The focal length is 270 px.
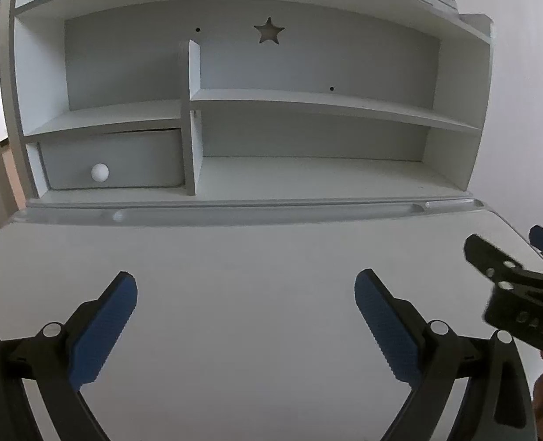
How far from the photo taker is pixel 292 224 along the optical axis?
322 mm

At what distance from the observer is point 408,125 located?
0.525 meters

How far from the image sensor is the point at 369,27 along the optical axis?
1.306 ft

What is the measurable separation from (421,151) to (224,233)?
20.72 inches

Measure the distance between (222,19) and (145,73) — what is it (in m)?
0.164

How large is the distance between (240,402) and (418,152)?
2.046 feet

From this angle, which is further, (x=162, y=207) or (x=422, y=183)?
(x=422, y=183)

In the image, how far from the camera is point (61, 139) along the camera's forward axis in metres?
0.284

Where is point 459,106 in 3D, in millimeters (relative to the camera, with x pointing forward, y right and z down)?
(425, 400, -222)

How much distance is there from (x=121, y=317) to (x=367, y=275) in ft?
0.306

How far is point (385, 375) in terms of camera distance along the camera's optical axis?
0.531ft

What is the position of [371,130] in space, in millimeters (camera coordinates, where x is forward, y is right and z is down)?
(518, 213, -182)

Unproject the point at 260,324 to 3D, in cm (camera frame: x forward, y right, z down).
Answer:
(19.8, -0.7, 8.1)

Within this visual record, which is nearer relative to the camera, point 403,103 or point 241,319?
point 241,319

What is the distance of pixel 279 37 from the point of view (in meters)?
0.393

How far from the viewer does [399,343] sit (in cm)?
7.2

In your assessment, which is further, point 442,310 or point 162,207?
point 162,207

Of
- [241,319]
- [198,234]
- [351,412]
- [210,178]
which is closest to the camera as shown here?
[351,412]

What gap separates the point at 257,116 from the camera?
1.528 ft

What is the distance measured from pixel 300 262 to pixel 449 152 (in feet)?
1.520

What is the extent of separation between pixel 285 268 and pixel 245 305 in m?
0.060

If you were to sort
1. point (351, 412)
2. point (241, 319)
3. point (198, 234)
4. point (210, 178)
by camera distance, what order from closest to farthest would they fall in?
point (351, 412) → point (241, 319) → point (198, 234) → point (210, 178)

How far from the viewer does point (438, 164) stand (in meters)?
0.528
